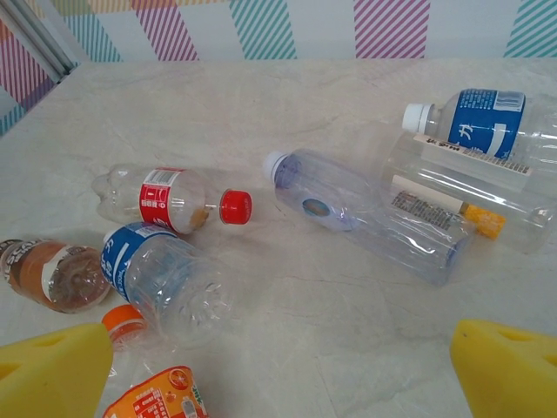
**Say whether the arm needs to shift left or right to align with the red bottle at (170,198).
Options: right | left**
left

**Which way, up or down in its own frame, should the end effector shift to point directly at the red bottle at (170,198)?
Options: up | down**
down

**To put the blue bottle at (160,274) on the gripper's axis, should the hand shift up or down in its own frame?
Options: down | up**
down

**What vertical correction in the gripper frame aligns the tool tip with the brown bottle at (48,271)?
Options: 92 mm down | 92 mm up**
92 mm down

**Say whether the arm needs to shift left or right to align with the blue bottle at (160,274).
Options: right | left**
left

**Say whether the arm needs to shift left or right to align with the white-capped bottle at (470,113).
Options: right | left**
right

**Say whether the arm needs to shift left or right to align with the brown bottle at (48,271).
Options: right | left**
left

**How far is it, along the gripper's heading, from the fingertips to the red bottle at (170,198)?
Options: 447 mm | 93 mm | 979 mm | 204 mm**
204 mm

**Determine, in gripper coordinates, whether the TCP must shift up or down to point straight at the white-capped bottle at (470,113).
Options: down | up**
up

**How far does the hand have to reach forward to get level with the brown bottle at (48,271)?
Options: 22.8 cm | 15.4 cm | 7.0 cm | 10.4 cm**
15.4 cm

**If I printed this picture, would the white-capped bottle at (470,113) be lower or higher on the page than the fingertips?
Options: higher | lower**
higher

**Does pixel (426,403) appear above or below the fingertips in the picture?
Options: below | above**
below

